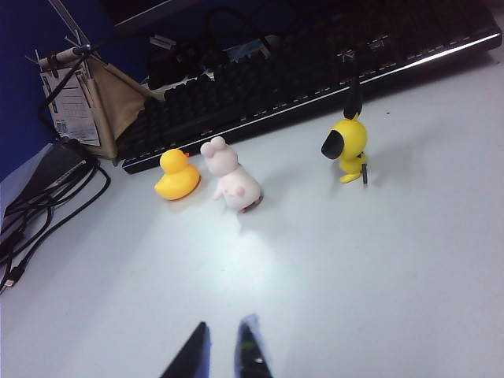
The duck near (176, 174) — how wide is it in reality?
0.046 metres
In three-dimensional space, how far apart are the duck near (176, 174) and the pink rabbit near (231, 183)?
0.094 metres
